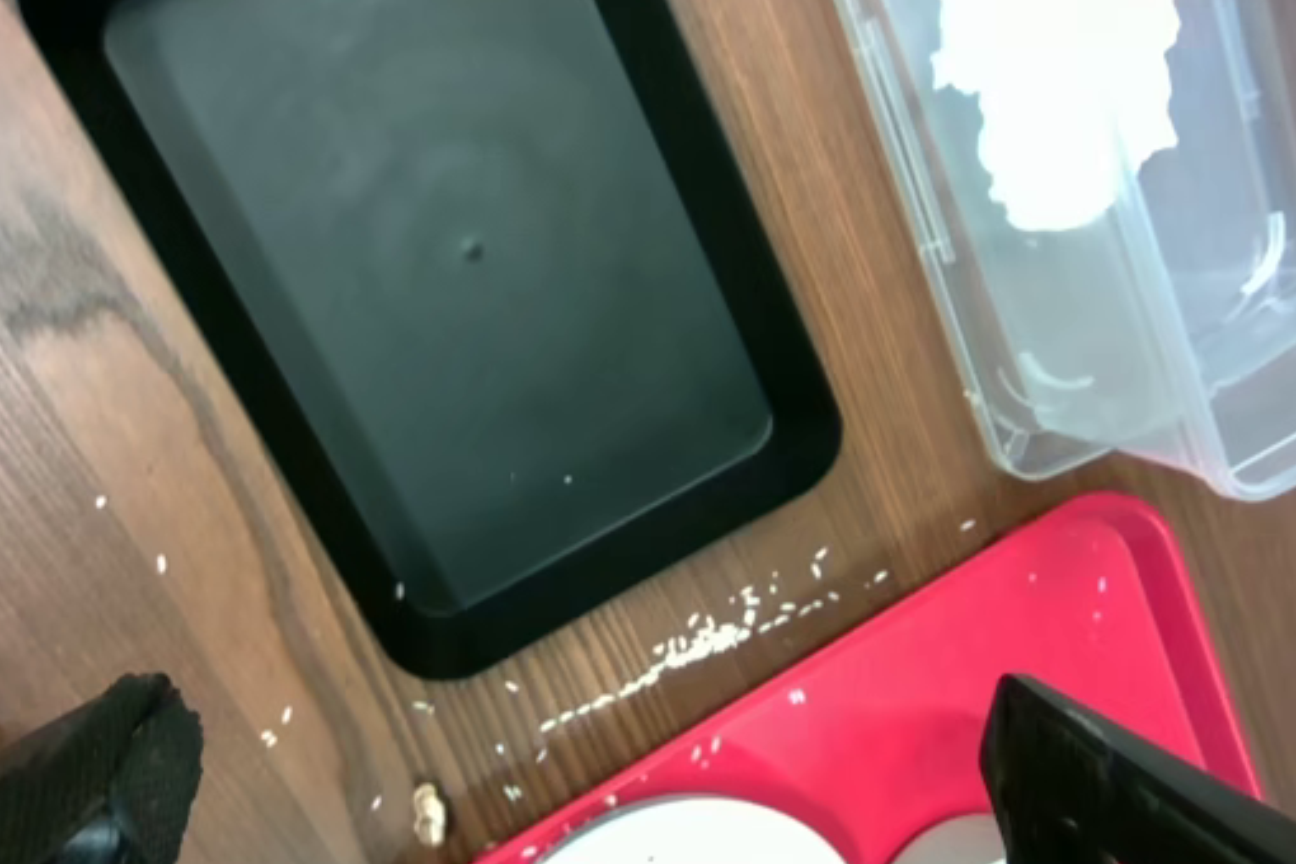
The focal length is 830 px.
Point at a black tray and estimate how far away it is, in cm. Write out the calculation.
Position in the image: (412, 143)
Edges: (210, 341), (695, 74)
Apparent size = √((695 − 210)² + (341 − 74)²) = 554 px
Physical size ≈ 20.7 cm
Depth = focal length × physical size ÷ apparent size = 830 × 20.7 ÷ 554 = 31.0 cm
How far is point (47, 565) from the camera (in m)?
0.295
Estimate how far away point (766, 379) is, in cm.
34.2
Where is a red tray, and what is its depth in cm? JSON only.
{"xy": [847, 743], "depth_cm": 37.3}
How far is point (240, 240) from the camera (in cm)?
29.4
